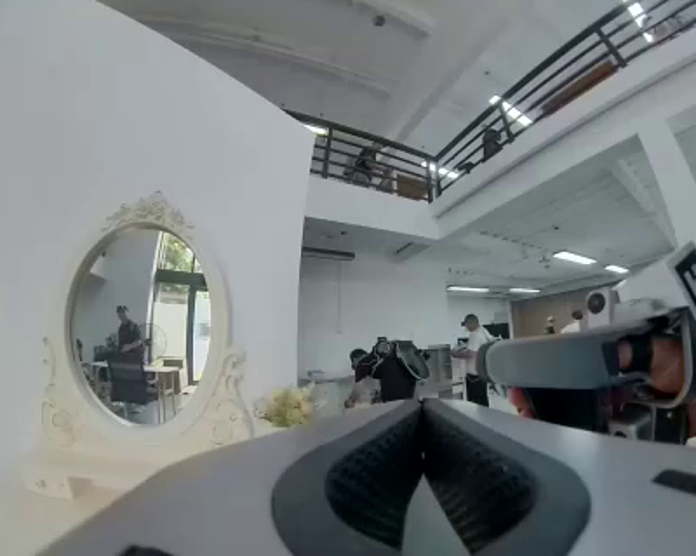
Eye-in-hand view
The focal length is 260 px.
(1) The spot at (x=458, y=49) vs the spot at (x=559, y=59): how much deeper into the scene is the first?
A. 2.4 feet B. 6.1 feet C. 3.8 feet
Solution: C
